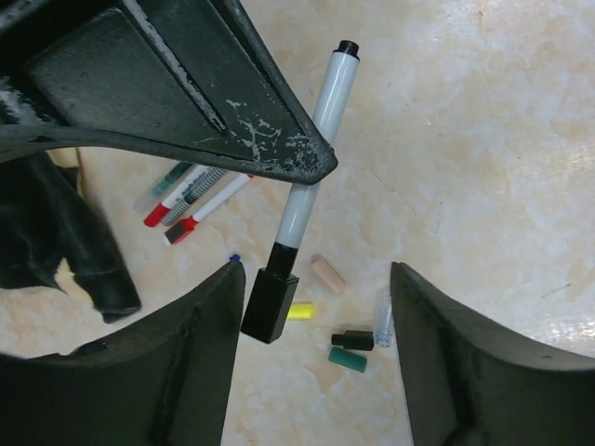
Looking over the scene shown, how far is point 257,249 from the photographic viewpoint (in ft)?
1.143

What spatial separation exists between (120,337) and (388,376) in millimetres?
277

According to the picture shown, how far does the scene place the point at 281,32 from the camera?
0.315 m

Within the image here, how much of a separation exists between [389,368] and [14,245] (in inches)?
14.12

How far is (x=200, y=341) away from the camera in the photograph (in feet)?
0.302

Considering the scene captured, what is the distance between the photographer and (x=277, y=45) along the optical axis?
318 millimetres

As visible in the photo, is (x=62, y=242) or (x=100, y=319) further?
(x=100, y=319)

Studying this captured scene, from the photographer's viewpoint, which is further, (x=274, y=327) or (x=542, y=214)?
(x=542, y=214)

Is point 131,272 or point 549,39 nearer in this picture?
point 549,39

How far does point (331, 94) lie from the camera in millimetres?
130

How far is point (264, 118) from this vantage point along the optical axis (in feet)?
0.396

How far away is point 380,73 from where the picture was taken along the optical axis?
289mm

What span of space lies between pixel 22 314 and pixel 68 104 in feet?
1.568

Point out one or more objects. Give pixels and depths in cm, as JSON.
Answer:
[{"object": "table", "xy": [493, 186], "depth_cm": 26.9}, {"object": "black cap", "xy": [270, 305], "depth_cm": 13.4}, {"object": "white pen", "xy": [325, 102], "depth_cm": 13.0}]

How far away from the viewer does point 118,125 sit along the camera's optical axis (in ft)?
0.370

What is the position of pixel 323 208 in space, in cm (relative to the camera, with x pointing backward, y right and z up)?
(-32.0, 2.1, 1.1)

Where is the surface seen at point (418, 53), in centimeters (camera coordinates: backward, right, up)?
(-27.8, 8.6, 11.9)

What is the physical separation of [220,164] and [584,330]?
0.271 m
